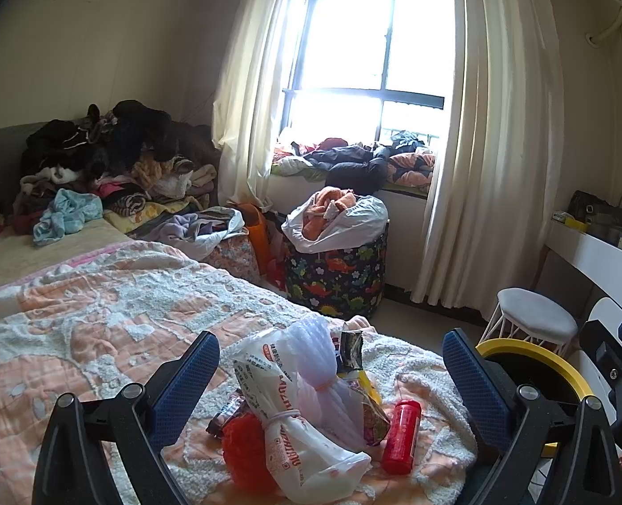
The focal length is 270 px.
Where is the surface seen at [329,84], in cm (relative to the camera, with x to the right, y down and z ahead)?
(15.1, -153.9, 216.0)

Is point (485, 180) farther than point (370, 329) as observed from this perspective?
Yes

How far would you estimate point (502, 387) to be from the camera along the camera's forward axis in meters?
0.06

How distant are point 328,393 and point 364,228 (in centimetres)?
96.9

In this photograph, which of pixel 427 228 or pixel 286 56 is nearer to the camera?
pixel 427 228

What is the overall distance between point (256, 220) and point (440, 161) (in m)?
1.08

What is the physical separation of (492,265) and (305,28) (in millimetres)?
2723

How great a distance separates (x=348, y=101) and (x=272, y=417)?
244.6cm

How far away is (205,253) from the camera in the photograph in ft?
4.08

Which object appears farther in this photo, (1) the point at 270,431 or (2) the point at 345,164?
(2) the point at 345,164

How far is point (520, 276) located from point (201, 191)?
6.443 ft

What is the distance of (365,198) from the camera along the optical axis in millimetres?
1303

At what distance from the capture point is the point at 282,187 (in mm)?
1785

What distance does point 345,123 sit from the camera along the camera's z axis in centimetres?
217.8

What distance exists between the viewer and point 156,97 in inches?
73.12

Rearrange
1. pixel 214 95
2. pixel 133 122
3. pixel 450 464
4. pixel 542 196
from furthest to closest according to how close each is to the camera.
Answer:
pixel 214 95, pixel 133 122, pixel 542 196, pixel 450 464

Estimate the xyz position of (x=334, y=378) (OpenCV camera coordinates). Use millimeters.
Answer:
(23, 125, 252)

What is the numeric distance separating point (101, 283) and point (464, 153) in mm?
1439

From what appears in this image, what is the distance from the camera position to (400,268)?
4.846 feet

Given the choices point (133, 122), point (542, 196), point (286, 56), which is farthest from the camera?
point (286, 56)

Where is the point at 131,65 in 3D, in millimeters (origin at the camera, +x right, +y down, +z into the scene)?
(-1528, -1570, 1511)

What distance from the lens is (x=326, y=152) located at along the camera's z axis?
5.461 ft

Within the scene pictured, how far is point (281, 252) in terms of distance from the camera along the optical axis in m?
1.62
